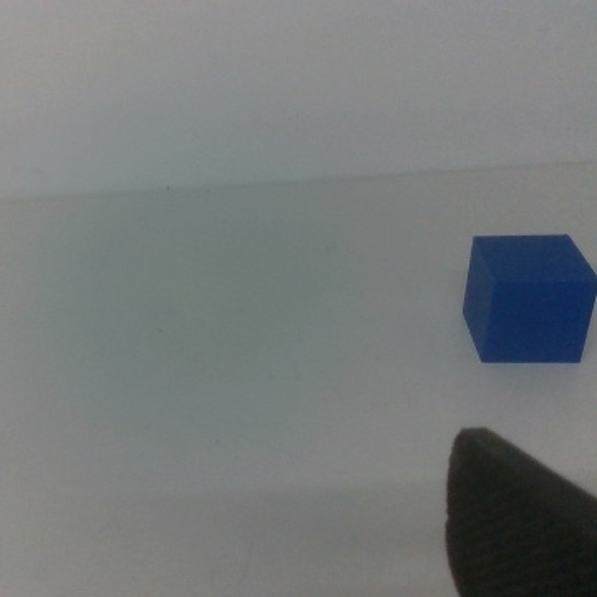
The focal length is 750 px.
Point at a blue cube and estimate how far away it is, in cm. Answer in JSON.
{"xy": [531, 276], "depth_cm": 38.4}
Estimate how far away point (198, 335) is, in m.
0.453
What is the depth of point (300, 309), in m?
0.468
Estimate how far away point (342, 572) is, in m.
0.306
